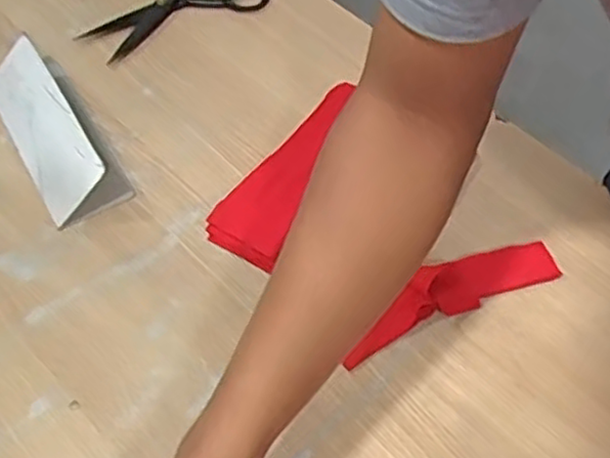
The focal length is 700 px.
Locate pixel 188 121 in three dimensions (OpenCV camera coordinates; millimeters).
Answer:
(-114, -106, 706)

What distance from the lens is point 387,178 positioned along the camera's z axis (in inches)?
15.31

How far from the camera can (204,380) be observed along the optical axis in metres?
0.541

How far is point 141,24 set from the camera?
778 millimetres

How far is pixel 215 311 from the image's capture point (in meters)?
0.569

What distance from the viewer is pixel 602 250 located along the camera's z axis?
60.5 centimetres

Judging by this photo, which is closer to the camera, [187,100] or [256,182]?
[256,182]

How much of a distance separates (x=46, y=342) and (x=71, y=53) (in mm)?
343

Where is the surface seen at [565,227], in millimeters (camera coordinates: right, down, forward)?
(233, -1, 617)

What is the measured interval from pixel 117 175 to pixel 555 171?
1.332 feet

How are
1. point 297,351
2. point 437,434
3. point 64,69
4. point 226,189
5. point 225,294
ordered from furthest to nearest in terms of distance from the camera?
point 64,69 → point 226,189 → point 225,294 → point 437,434 → point 297,351

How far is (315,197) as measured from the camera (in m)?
0.404

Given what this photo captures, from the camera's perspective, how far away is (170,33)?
0.763 meters

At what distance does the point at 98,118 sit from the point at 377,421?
397mm

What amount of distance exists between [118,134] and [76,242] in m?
0.119

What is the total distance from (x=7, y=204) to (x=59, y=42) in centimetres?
23.2

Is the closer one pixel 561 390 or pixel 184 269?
pixel 561 390

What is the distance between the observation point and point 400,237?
15.90 inches

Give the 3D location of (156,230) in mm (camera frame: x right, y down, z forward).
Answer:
(-132, 1, 635)

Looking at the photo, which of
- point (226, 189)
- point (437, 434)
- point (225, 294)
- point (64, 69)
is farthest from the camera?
point (64, 69)

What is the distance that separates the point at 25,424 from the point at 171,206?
22.2cm

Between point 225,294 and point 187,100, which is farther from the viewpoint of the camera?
point 187,100

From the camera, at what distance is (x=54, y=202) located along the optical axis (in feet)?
2.049
